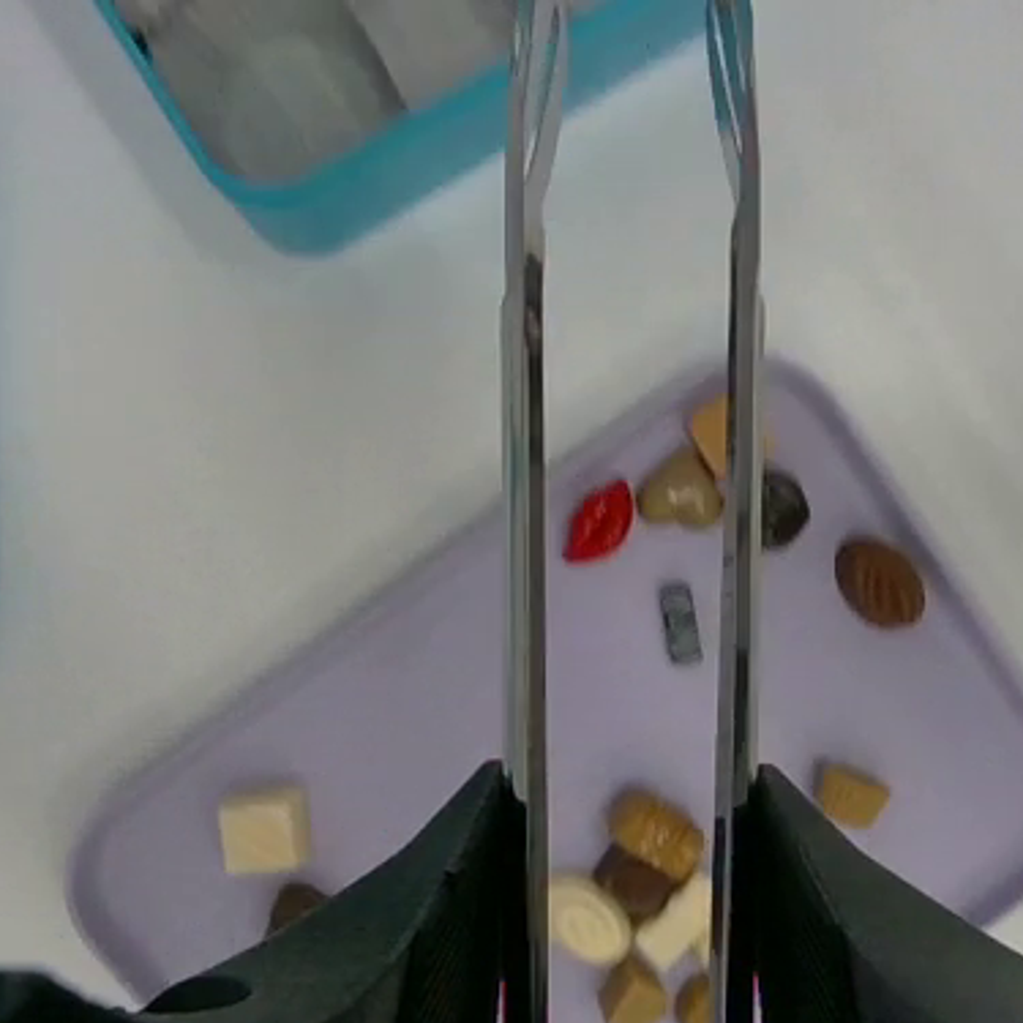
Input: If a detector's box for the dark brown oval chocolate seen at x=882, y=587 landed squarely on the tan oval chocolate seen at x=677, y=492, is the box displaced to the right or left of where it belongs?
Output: Left.
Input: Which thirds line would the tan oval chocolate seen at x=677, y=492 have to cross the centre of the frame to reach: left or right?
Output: Left.
